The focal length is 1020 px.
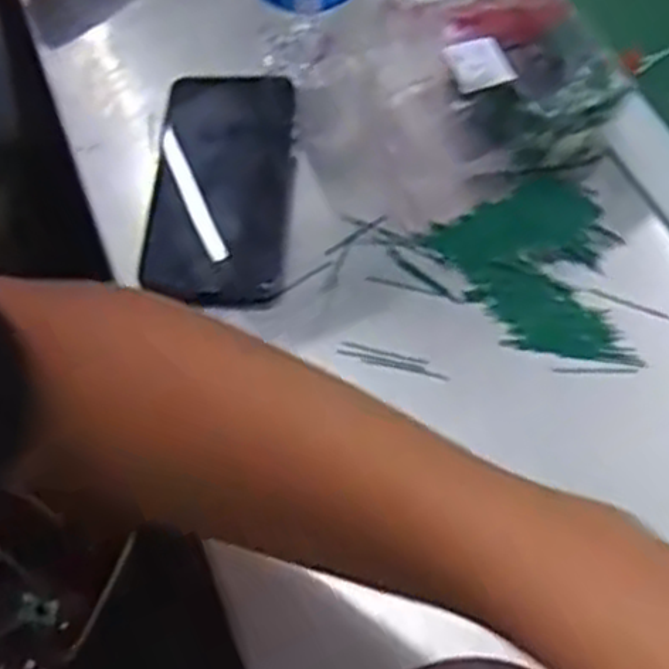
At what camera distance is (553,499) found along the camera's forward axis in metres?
0.312

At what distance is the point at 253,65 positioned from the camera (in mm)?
645

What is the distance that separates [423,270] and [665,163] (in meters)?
0.157

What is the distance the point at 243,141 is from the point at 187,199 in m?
0.049

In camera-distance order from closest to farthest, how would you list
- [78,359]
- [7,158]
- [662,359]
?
[78,359] < [662,359] < [7,158]

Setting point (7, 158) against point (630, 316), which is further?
point (7, 158)

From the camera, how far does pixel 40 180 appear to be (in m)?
1.020

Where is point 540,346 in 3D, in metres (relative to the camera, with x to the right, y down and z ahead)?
(0.108, 0.006, 0.532)

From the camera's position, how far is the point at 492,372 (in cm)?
52.6

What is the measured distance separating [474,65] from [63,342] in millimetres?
281

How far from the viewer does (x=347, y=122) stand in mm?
667

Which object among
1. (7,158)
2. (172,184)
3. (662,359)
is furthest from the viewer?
(7,158)

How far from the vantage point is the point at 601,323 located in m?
0.534

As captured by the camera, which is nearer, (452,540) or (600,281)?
(452,540)

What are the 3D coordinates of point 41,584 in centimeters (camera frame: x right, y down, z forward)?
(-27.0, 23.1, 96.2)

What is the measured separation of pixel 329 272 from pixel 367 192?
164 mm

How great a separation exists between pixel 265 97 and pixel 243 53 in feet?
0.134

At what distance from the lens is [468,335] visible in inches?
21.15

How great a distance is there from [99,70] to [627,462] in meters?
0.423

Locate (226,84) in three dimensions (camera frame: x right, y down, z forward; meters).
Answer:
(-0.068, -0.157, 0.636)

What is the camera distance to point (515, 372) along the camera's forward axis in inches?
20.70

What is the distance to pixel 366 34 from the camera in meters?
0.656
